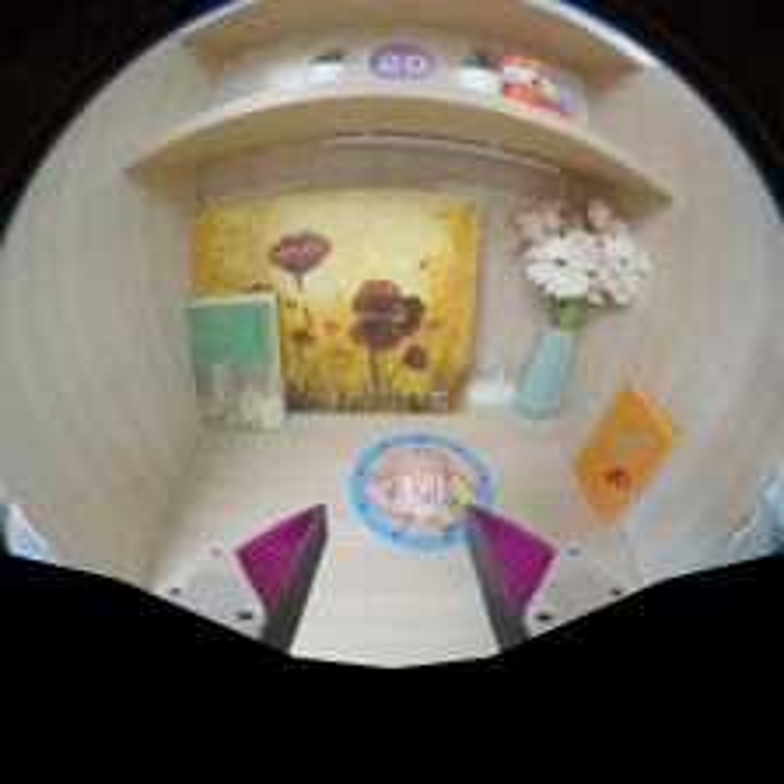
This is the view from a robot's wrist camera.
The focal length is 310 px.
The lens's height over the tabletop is 39 cm.
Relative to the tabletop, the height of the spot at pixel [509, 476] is 0 cm.
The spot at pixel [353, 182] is 41 cm above the tabletop.
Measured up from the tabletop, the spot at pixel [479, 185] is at 42 cm.
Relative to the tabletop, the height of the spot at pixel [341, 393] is 5 cm.
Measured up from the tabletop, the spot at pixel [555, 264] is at 32 cm.
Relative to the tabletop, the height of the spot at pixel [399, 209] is 36 cm.
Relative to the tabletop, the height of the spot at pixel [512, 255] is 29 cm.
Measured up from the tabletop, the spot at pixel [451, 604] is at 0 cm.
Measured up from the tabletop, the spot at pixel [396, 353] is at 12 cm.
